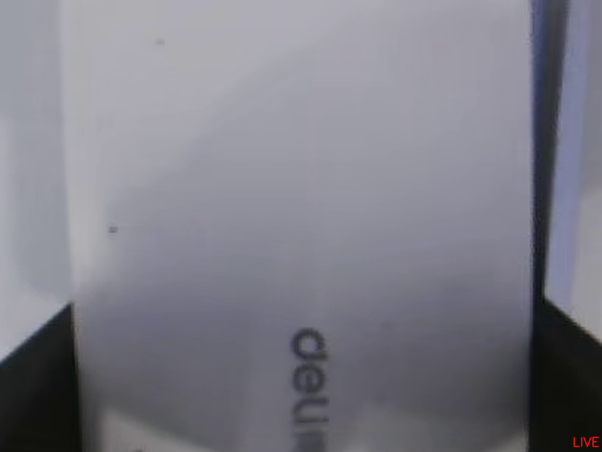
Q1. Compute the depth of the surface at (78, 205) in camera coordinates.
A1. 96 mm

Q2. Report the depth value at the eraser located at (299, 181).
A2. 95 mm

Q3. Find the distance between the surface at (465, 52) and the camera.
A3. 94 mm

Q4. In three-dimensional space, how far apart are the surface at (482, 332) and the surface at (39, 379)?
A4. 57 mm

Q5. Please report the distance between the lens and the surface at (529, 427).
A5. 102 mm

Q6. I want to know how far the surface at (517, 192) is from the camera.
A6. 97 mm

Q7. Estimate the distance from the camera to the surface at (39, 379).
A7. 90 mm

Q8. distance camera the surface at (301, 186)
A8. 95 mm

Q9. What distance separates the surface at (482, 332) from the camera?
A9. 99 mm

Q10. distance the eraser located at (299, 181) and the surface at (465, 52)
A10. 28 mm

